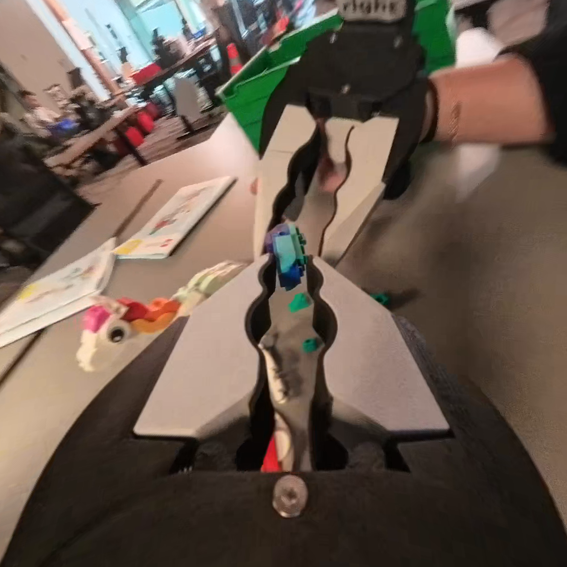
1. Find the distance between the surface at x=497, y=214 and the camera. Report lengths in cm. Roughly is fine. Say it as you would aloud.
Twenty-two centimetres
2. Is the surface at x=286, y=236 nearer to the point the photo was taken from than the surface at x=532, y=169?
Yes
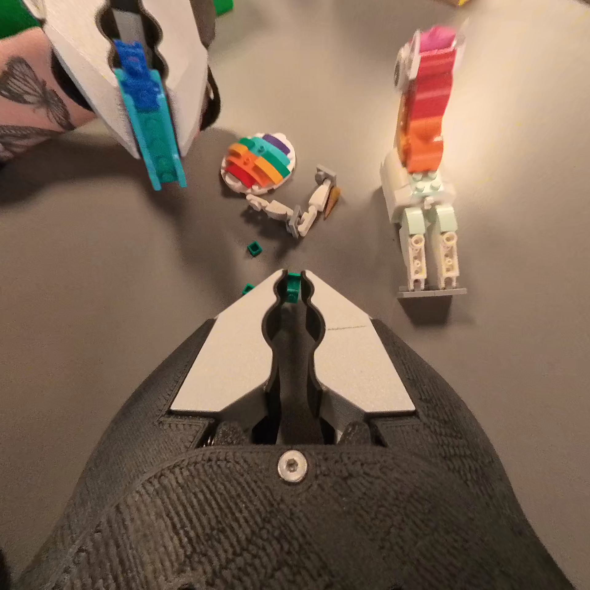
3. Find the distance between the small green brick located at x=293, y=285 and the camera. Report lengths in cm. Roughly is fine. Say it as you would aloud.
Fifteen centimetres
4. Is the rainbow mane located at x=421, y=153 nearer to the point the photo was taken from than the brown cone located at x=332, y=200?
Yes
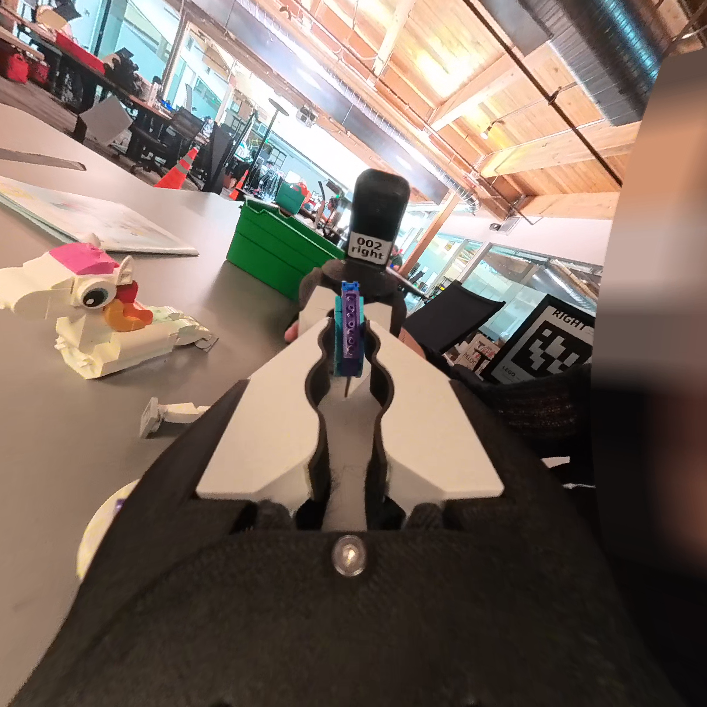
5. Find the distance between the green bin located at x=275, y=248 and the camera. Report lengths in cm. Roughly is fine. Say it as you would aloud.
Forty-seven centimetres
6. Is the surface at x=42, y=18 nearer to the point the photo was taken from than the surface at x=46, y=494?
No
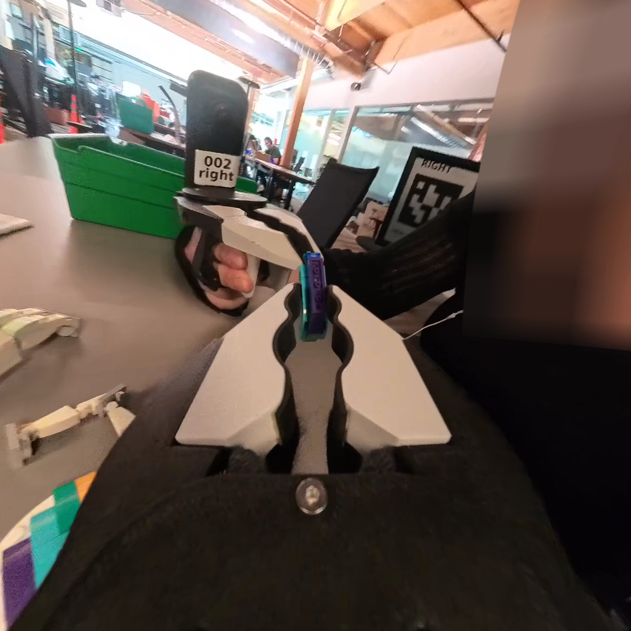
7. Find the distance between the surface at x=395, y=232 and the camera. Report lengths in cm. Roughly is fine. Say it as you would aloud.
Ninety-two centimetres
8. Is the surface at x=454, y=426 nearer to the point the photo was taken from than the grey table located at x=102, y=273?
Yes
